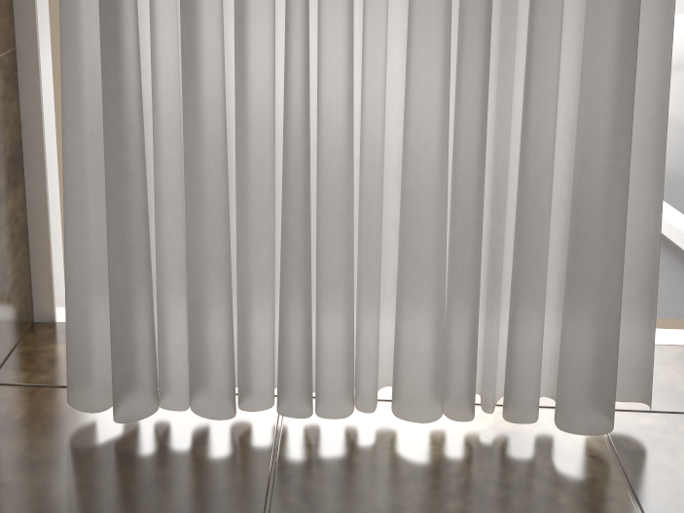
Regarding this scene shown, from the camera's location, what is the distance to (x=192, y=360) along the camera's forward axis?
2.92ft

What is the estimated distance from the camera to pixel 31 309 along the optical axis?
110 centimetres

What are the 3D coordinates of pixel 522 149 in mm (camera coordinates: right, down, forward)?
(172, -101, 806)

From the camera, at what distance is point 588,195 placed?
802 millimetres

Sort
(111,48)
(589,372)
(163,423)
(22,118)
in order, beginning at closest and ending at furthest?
(111,48), (589,372), (163,423), (22,118)

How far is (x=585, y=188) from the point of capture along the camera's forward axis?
800 millimetres

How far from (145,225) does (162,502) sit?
25 cm

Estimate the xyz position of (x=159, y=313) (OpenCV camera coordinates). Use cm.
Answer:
(-18, 6, 88)

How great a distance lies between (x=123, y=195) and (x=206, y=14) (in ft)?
0.64

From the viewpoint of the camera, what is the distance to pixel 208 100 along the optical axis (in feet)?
2.53

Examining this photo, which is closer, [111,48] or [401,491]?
[111,48]

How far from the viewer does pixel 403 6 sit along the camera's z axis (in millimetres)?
783

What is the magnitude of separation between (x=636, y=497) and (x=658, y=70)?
39 centimetres

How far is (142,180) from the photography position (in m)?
0.81

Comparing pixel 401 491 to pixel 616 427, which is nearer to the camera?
pixel 401 491

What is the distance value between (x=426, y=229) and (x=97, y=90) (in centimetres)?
34

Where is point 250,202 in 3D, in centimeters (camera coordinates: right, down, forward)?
(-9, -5, 82)

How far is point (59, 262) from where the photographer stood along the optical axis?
43.5 inches

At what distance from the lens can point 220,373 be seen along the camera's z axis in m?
0.89

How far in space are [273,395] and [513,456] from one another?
24 cm

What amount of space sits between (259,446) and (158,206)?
0.26 metres

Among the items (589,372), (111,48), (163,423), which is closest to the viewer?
(111,48)
